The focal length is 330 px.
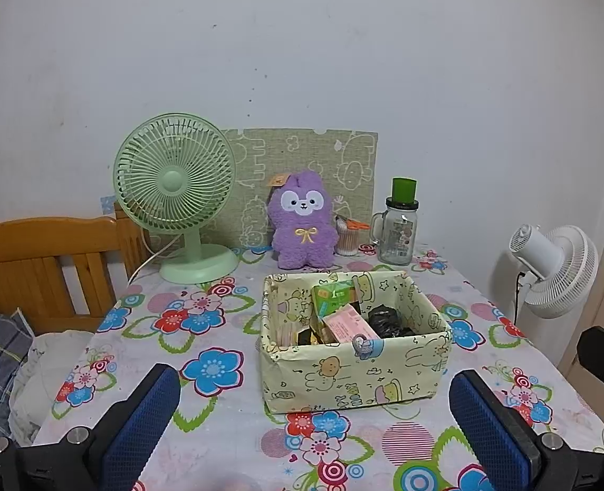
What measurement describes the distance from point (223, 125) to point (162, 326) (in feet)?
1.505

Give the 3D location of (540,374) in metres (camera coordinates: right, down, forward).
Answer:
(0.344, 0.177, 0.346)

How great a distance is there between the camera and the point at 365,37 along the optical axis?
646 millimetres

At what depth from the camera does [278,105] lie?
2.265 feet

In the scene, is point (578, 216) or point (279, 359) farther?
point (578, 216)

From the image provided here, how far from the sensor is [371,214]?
2.649 ft

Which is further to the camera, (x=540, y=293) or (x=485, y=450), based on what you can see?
(x=540, y=293)

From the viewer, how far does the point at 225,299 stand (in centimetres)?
55.9

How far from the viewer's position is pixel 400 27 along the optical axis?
639mm

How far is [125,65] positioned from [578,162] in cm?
140.1

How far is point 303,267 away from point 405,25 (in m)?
0.647

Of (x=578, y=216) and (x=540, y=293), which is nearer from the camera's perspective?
(x=540, y=293)

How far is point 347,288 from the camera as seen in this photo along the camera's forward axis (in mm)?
405

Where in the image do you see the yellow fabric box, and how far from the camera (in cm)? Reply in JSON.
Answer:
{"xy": [352, 375], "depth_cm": 29.9}

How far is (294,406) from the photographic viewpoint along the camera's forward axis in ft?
1.018

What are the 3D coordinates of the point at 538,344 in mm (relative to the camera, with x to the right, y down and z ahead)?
(1029, 409, 1090)

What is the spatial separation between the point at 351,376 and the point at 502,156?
2.672ft

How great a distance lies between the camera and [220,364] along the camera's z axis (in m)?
0.399
